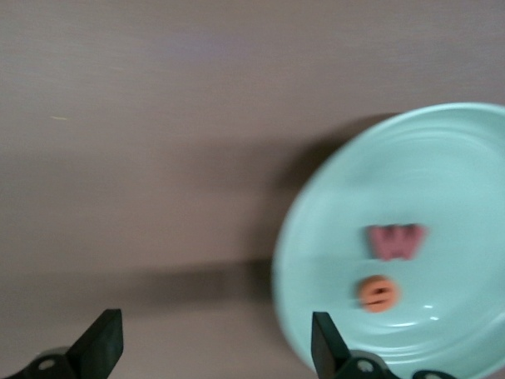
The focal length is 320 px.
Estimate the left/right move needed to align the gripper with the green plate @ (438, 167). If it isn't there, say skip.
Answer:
Right 0.136 m
